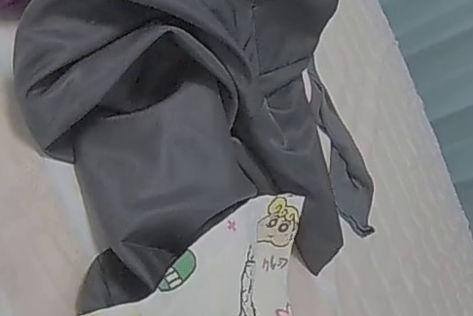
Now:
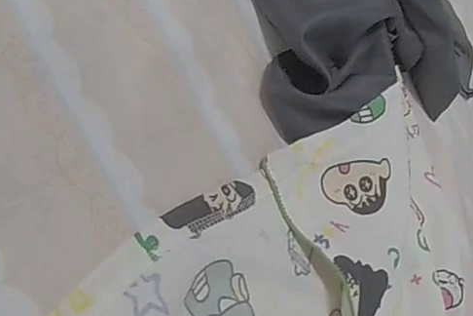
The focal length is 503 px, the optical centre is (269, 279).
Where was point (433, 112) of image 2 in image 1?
[312, 262]
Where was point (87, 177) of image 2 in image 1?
out of view
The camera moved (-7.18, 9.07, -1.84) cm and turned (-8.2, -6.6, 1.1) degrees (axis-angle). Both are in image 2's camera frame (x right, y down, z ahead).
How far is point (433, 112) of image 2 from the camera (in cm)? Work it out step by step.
Match in image 1: (312, 262)
Lens distortion: too large to triangulate
Estimated depth ≈ 49.4 cm
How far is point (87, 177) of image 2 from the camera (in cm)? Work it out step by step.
Match in image 1: out of view, so can't triangulate
Estimated depth ≈ 20.8 cm
